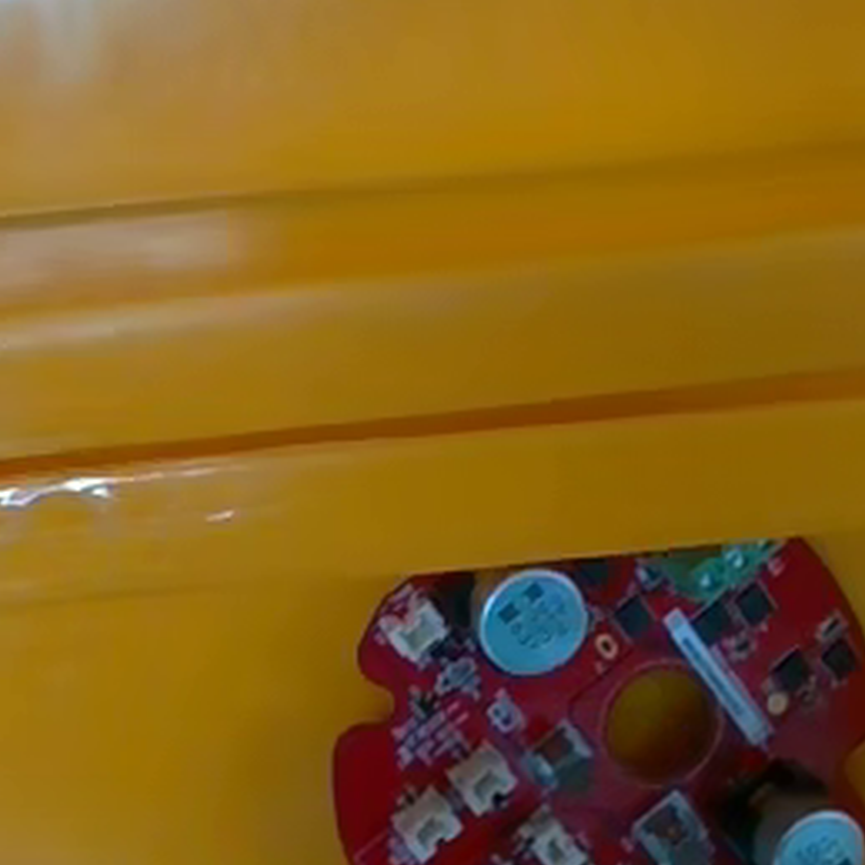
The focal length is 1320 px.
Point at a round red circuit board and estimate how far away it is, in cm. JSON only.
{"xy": [606, 786], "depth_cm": 21.0}
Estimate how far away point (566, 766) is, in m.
0.207
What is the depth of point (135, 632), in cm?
20.5
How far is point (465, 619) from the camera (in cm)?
19.2
